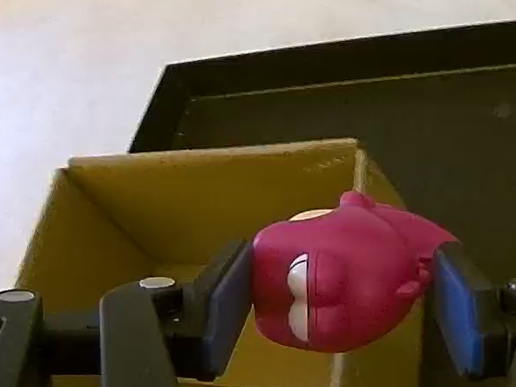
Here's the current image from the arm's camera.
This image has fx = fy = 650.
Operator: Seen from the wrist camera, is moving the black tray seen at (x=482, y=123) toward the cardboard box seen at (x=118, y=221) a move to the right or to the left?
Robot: left
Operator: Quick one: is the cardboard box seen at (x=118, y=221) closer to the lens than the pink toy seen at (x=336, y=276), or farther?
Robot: farther
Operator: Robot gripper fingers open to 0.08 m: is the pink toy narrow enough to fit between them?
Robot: yes
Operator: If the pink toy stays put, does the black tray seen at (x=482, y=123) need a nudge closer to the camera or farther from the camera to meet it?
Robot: closer
